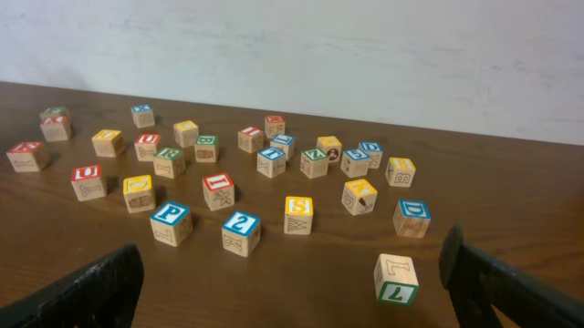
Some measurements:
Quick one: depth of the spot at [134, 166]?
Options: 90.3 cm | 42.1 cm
42.1 cm
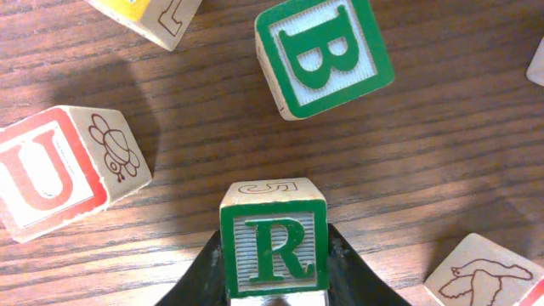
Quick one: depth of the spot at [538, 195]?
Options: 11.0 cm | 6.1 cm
11.0 cm
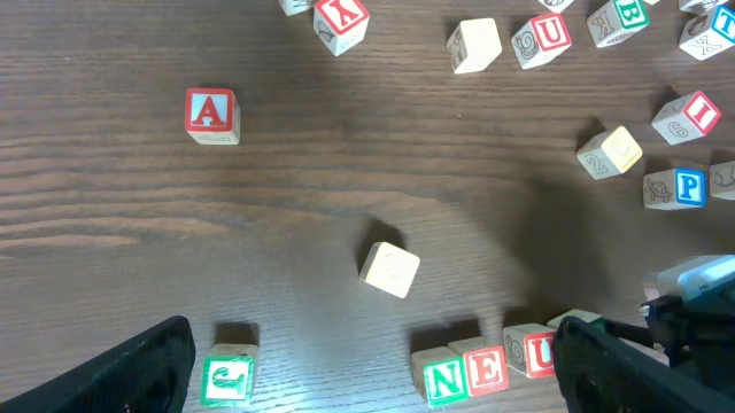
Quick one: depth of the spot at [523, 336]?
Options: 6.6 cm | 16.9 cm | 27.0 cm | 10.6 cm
27.0 cm
